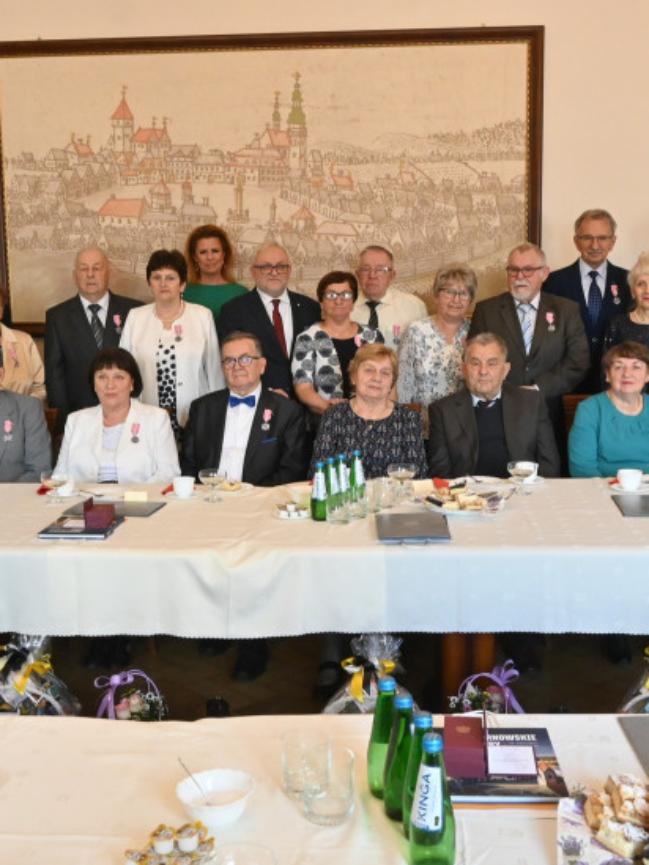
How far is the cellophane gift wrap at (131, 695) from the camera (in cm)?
295.5
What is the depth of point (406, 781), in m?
1.56
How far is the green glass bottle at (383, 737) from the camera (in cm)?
170.5
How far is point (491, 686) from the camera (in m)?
2.91
